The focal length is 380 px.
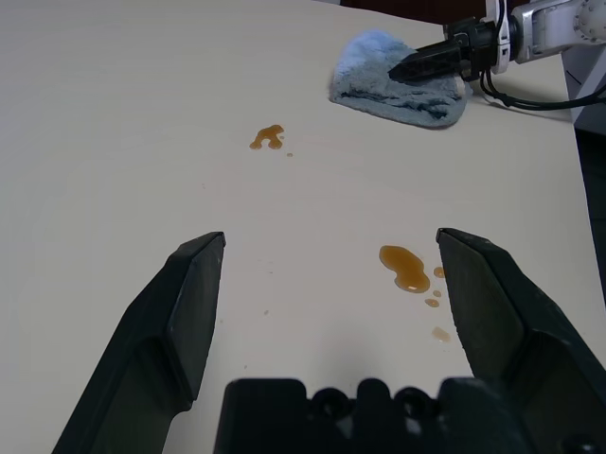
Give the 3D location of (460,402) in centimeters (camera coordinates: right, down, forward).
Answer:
(2.7, 2.9, 6.3)

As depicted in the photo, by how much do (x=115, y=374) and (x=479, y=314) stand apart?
0.085m

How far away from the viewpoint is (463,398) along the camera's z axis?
6.4cm

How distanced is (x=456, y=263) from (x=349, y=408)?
6.4 centimetres

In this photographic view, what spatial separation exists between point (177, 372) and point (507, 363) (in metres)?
0.073

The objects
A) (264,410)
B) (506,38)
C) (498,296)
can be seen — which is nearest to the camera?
(264,410)

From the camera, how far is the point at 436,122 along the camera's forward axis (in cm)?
40.0

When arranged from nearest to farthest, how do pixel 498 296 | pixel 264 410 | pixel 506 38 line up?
pixel 264 410, pixel 498 296, pixel 506 38

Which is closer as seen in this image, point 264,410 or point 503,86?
point 264,410

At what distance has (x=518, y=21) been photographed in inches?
15.14

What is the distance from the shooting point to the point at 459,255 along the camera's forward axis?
11.0 centimetres

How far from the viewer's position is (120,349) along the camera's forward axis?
0.075 m

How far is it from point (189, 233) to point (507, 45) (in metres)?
0.373

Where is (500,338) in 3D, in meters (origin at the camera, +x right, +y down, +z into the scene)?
(0.045, 0.025, 0.085)

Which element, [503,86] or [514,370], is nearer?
[514,370]

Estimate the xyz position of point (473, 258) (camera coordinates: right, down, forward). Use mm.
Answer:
(47, 8, 102)

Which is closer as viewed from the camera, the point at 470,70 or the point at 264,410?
the point at 264,410

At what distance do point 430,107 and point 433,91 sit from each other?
0.079 ft

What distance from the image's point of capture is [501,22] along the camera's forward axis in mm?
378

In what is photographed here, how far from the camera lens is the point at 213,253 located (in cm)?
11.4

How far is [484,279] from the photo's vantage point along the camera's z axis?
0.096 meters

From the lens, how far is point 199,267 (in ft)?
0.339
